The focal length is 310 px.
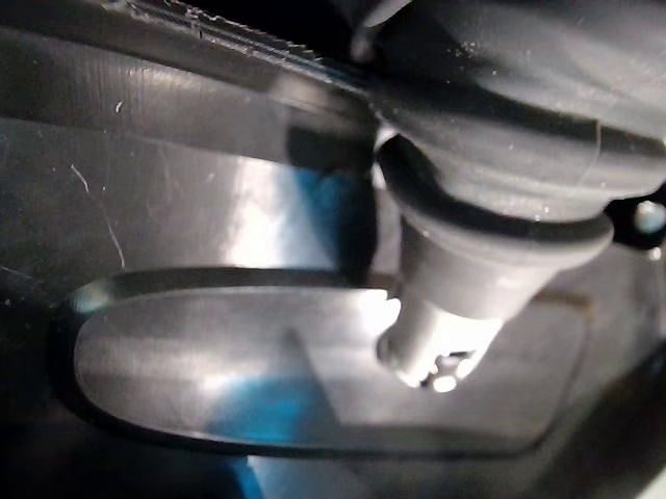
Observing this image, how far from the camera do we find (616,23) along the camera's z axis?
47 millimetres

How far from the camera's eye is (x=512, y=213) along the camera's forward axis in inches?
2.86

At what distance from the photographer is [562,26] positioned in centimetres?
4.7

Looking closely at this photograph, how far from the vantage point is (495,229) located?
0.240ft

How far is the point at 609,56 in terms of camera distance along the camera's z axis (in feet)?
0.187

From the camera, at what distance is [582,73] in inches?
2.24

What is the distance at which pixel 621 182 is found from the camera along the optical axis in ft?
0.236
